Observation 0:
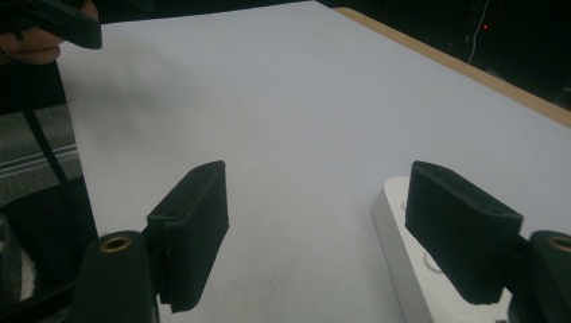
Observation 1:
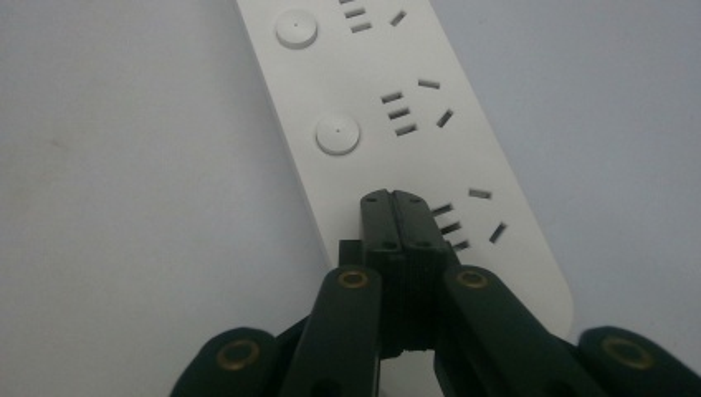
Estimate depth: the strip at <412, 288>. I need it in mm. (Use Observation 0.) 175 millimetres
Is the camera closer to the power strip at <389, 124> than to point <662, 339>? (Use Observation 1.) Yep
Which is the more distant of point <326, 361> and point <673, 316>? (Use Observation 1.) Point <673, 316>
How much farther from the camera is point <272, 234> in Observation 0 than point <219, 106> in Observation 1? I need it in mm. 69 millimetres
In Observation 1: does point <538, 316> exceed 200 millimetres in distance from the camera Nope
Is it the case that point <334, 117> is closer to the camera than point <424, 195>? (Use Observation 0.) Nope
